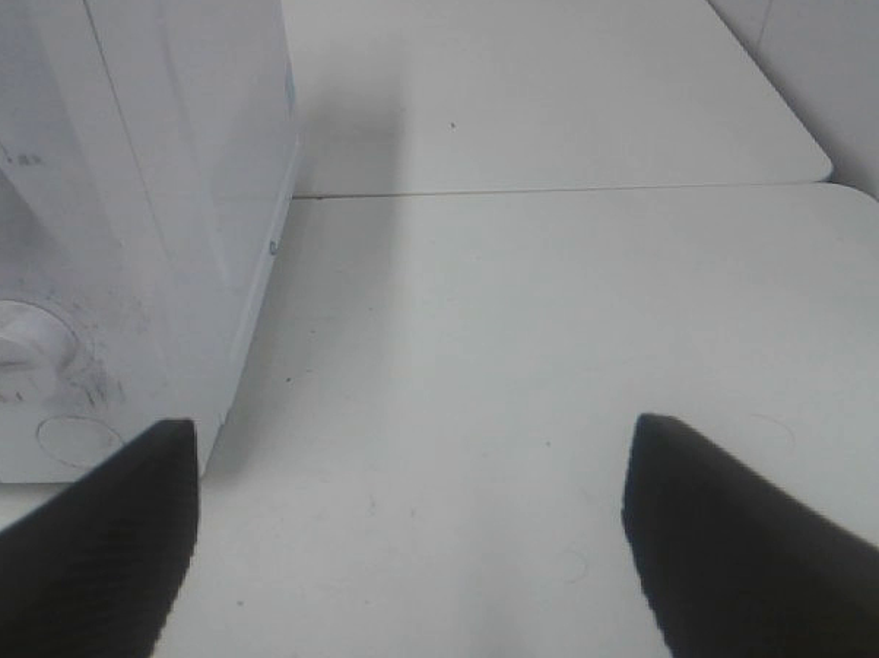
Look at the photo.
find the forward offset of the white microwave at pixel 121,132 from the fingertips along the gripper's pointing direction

about 145 millimeters

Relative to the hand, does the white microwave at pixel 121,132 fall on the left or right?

left

